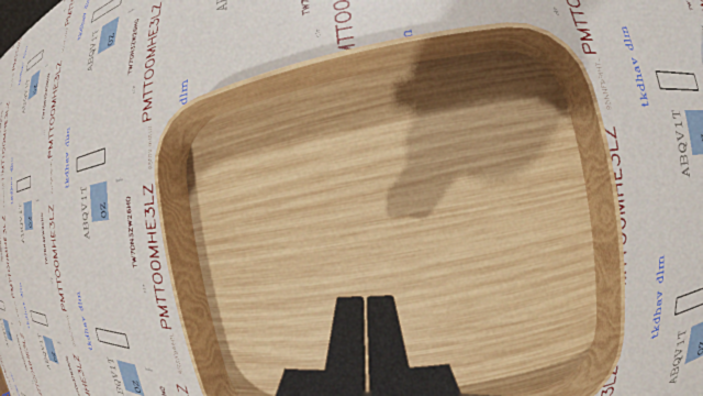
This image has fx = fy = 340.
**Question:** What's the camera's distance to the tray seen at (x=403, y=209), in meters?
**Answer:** 0.197

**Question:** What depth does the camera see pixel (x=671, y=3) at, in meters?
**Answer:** 0.158

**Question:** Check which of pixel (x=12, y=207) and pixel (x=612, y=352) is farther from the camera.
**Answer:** pixel (x=12, y=207)

